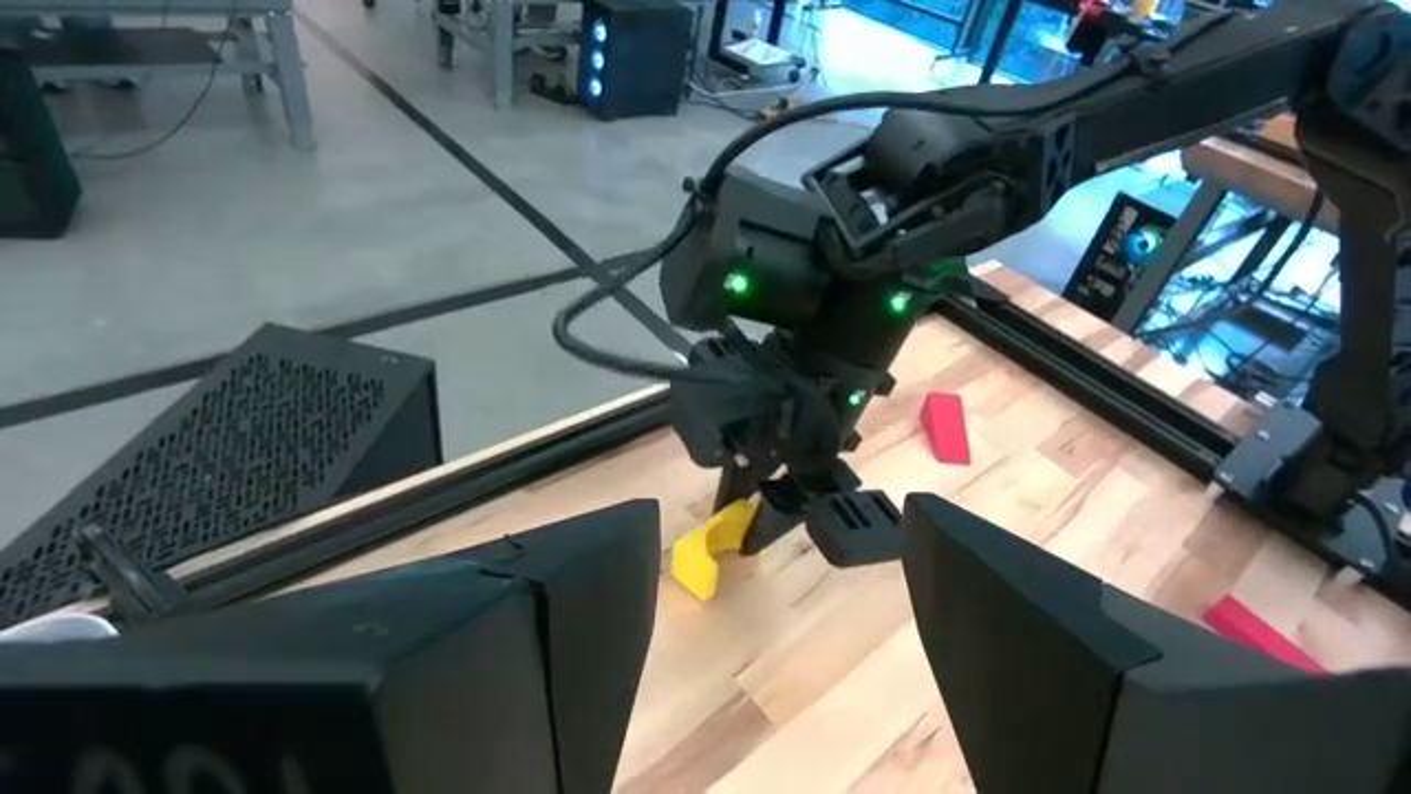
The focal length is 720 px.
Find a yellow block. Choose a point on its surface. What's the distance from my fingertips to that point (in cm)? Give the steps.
Where the fingertips would meet: pixel (778, 528), depth ~ 11.0 cm
Yellow block: pixel (717, 539), depth ~ 45.4 cm
Forward = object depth - fingertip depth = 45.4 - 11.0 = 34.4 cm
Right of the fingertips ~ -0.7 cm
Down from the fingertips ~ 6.7 cm
Straight-line distance = sqrt(forward**2 + right**2 + down**2) = sqrt(34.4**2 + (-0.7)**2 + 6.7**2) = 35.1 cm
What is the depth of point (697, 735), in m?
0.384
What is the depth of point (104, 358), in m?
1.683
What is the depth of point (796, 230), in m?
0.330
